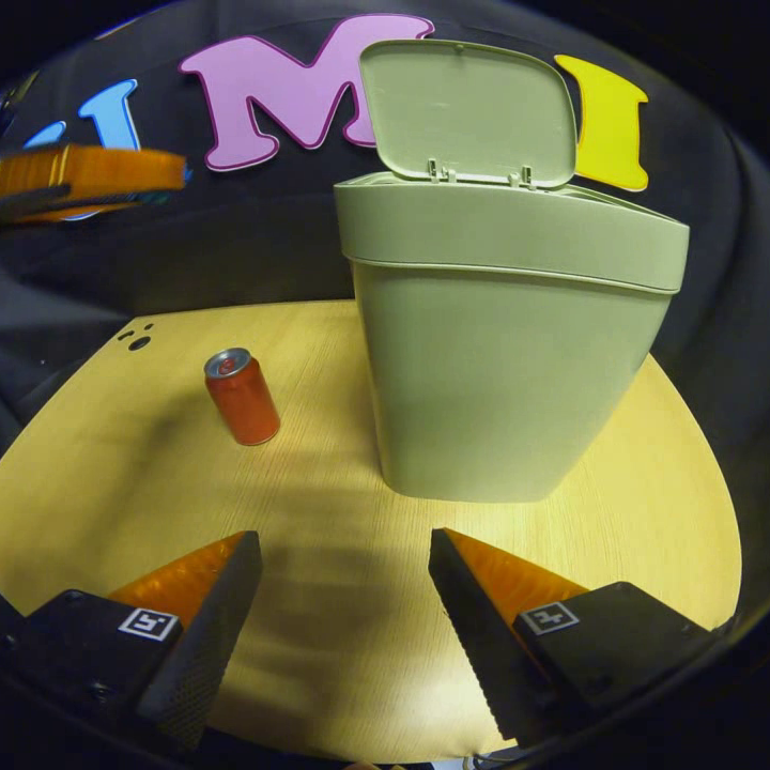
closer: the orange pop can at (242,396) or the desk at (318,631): desk
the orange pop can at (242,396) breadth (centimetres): 6
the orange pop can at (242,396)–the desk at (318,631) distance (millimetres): 265
